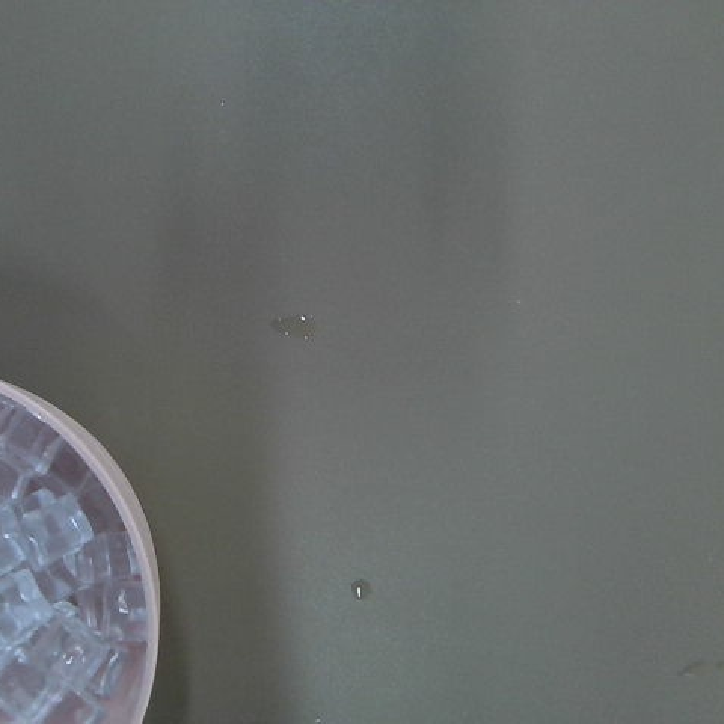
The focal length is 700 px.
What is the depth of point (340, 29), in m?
0.345
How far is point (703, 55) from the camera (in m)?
0.335
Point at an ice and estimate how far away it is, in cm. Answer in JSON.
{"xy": [56, 528], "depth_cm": 29.8}
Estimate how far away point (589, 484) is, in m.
0.341
